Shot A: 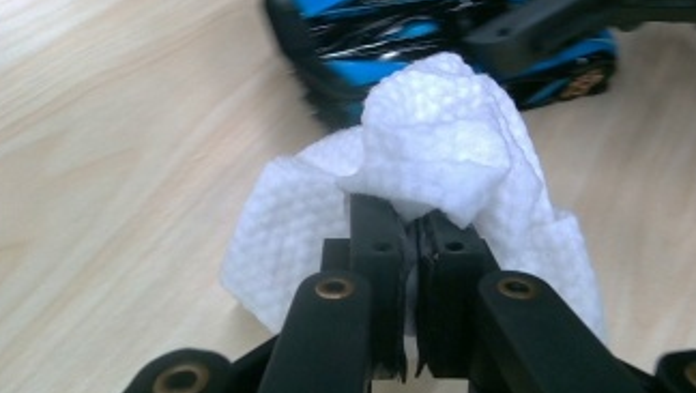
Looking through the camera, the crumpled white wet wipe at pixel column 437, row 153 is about 8.6 centimetres away.
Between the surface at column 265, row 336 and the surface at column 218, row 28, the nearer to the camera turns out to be the surface at column 265, row 336.
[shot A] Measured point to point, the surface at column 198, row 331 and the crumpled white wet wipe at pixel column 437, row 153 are 8.6 centimetres apart.
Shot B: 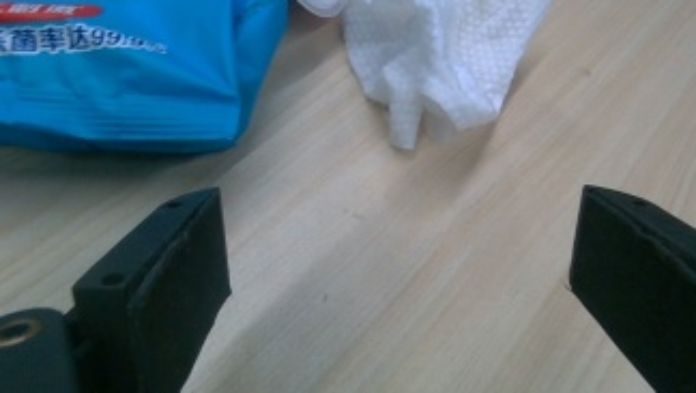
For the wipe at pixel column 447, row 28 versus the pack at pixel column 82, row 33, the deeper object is the wipe.
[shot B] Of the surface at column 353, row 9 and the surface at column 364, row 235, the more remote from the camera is the surface at column 353, row 9.
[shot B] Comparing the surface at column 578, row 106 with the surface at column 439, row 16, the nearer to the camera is the surface at column 439, row 16.
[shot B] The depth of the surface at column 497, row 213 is 17.5 centimetres.
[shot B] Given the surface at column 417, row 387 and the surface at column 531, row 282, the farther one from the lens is the surface at column 531, row 282.
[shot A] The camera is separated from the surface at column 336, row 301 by 6.1 centimetres.
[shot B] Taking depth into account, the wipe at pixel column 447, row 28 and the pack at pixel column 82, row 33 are 11.2 centimetres apart.
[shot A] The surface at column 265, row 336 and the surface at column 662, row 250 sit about 14.6 centimetres from each other.
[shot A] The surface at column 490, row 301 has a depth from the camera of 6.0 centimetres.
